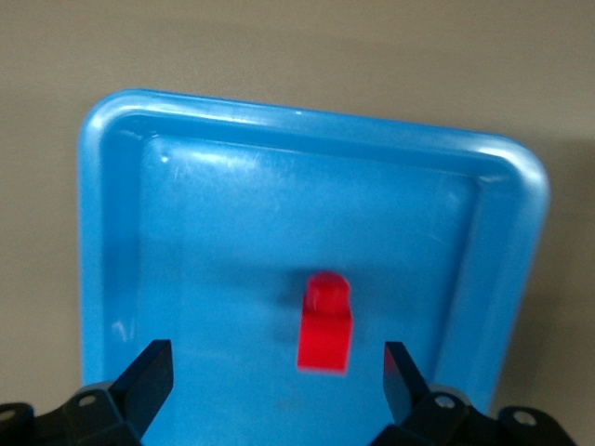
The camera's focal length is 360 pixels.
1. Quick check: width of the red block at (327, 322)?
Approximately 1.2 in.
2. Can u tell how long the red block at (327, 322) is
That's around 2.4 in.
